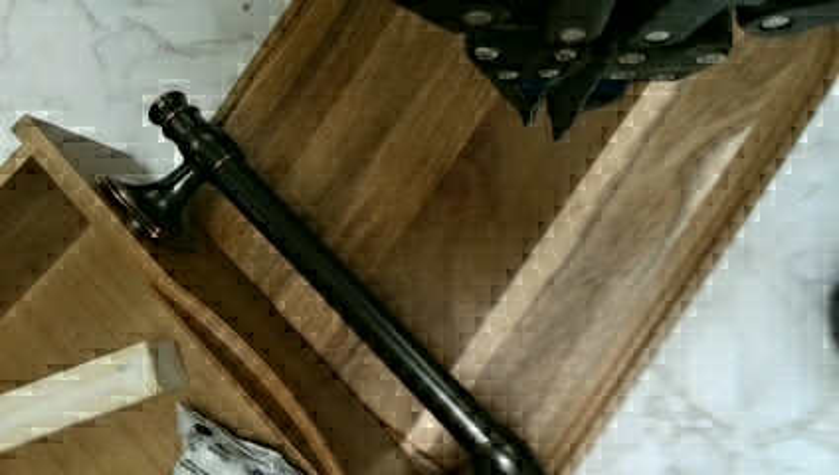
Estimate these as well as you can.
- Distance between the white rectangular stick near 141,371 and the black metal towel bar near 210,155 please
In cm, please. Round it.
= 13
